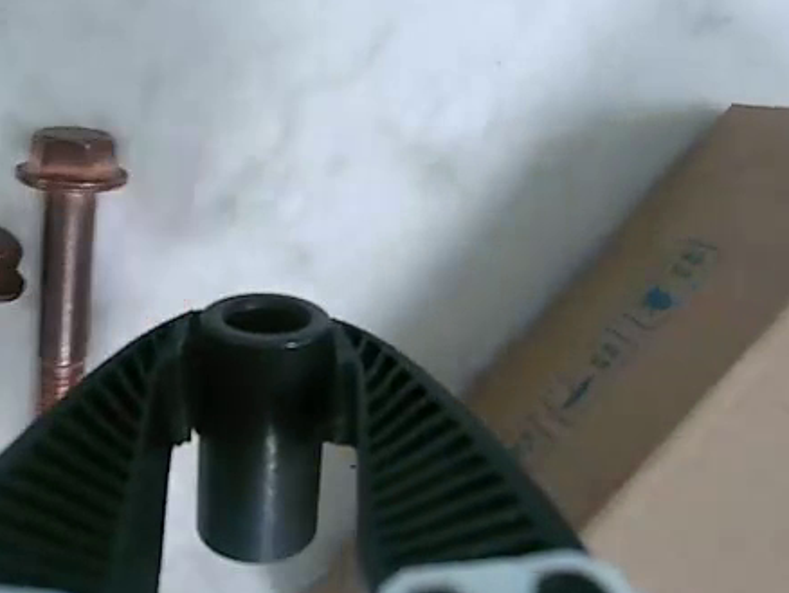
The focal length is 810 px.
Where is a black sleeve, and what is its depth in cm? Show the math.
Position in the image: (258, 440)
Edge pixels: (266, 294), (266, 561)
Span in the image = 561 - 294 = 267 px
True span ≈ 4.1 cm
Distance from the camera = focal length * true span / span in the image = 810 * 4.1 / 267 = 12.4 cm
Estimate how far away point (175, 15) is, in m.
0.162
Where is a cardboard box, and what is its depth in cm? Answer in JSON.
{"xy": [717, 352], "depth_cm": 12.8}
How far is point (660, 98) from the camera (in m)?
0.175
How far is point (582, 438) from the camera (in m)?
0.140
